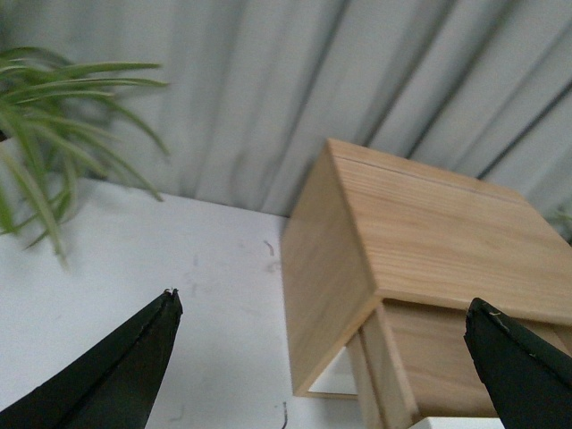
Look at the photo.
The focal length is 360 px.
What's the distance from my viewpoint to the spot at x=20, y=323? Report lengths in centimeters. approximately 38.5 cm
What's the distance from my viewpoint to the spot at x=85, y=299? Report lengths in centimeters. approximately 43.0 cm
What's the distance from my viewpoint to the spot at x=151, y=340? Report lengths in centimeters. approximately 8.2 cm
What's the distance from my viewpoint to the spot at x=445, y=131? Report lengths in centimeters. approximately 54.3 cm
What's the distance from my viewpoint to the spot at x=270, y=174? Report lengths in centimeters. approximately 60.0 cm
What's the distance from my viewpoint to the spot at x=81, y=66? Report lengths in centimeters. approximately 46.0 cm
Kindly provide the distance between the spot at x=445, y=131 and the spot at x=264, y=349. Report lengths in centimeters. approximately 41.4 cm
